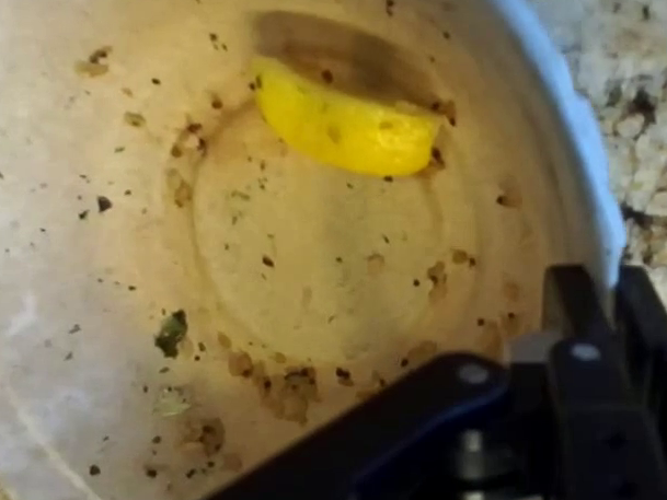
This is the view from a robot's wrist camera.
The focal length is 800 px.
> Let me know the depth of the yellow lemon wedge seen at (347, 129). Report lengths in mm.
roughly 212 millimetres
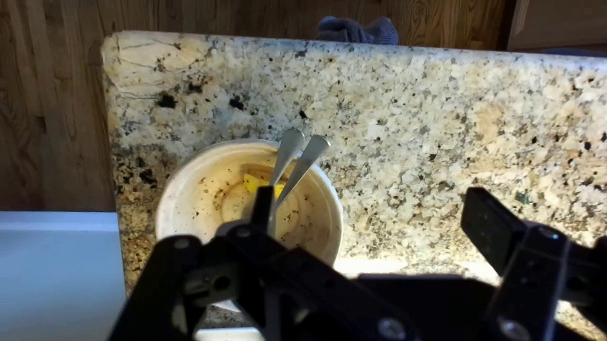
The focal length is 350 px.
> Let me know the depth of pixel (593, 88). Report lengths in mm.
roughly 414 millimetres
